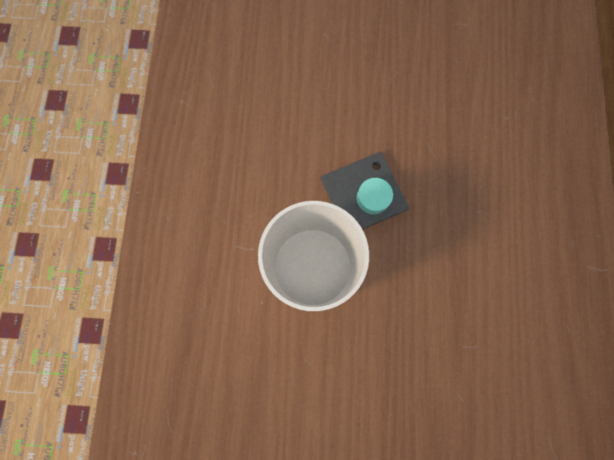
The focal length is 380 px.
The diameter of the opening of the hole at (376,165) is 9 millimeters.
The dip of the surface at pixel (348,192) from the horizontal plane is 0°.
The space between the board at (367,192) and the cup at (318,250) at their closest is 7 millimeters.
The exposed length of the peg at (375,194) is 14 millimeters.
